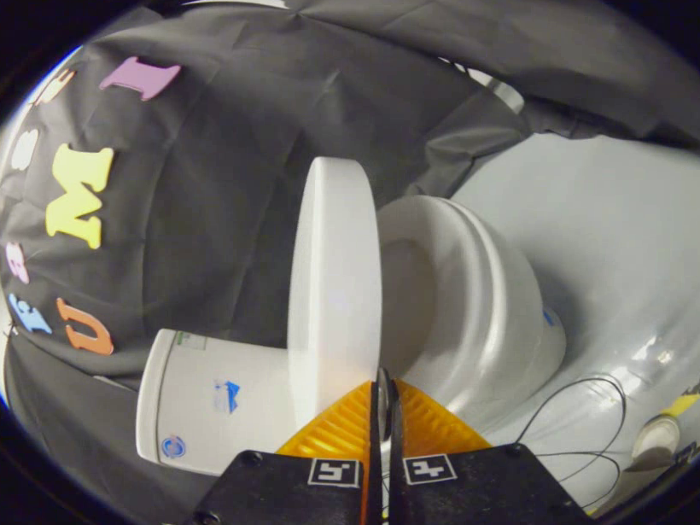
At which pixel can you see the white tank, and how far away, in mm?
(207, 398), 399 mm

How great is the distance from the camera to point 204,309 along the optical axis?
0.990 m

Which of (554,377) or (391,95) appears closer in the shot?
(554,377)

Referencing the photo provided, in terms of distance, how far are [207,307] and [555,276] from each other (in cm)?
115.2

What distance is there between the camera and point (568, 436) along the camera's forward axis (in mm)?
272

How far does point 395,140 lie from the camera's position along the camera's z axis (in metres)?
0.862

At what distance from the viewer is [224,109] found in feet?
2.283

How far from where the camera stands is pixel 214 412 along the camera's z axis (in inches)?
14.87

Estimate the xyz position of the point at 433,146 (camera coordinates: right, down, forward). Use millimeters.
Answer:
(279, -469, 848)

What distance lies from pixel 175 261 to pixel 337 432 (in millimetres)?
1007

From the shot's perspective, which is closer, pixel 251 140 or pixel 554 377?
pixel 554 377

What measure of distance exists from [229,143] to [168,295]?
67.7cm

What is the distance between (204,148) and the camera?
73.9 centimetres

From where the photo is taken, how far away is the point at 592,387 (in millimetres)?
288

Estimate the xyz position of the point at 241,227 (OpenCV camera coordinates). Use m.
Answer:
(-0.388, -0.144, 0.918)

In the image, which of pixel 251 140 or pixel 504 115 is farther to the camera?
pixel 251 140

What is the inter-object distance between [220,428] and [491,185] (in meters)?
0.972

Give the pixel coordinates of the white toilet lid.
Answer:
(333, 290)

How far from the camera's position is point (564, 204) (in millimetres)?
478
